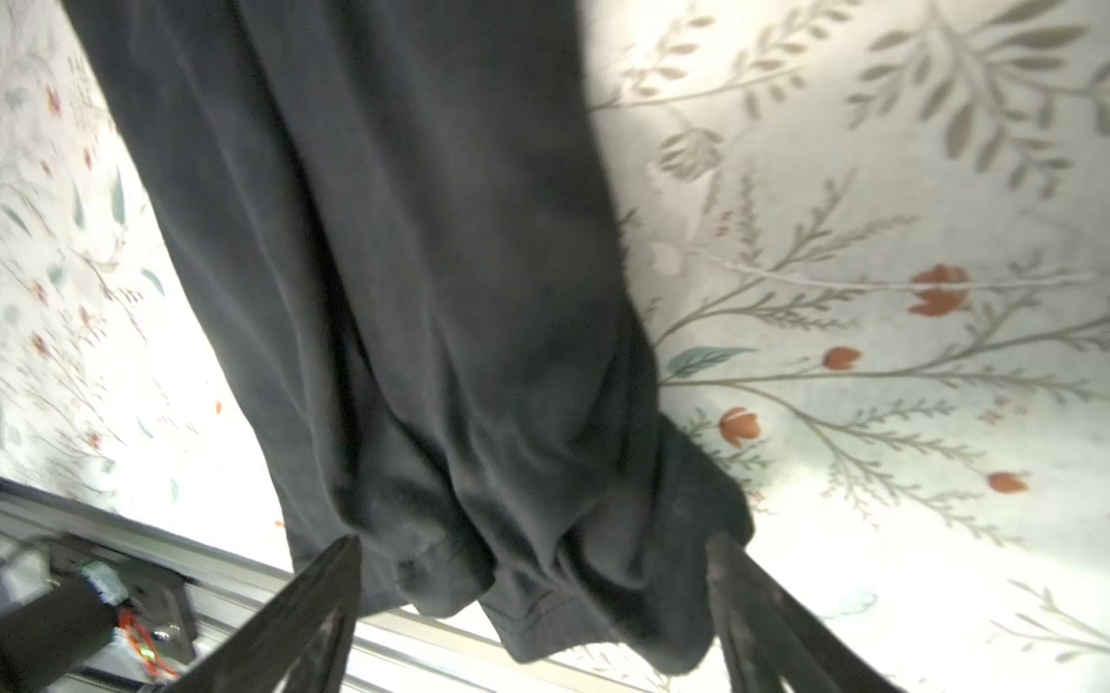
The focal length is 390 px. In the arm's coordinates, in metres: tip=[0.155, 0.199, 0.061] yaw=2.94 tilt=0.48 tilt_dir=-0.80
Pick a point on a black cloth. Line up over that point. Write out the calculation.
Black cloth: at (364, 150)
Spot straight below the gripper: (562, 503)
Offset right in the picture ≈ -0.065 m
Offset up in the picture ≈ 0.097 m
Picture right, in the arm's axes = (cos(yaw), sin(yaw)) = (cos(2.94), sin(2.94)) = (-0.980, 0.200)
Picture up, in the arm's axes = (-sin(yaw), cos(yaw)) = (-0.200, -0.980)
Move = offset right · picture right + offset up · picture up = -0.065 · (-0.980, 0.200) + 0.097 · (-0.200, -0.980) = (0.044, -0.108) m
New position = tip + move = (0.155, 0.199) + (0.044, -0.108) = (0.199, 0.091) m
Length of the move = √(0.044² + (-0.108)²) = 0.117 m
Lined up before moving (within 0.02 m)? 0.117 ≥ 0.02, so no
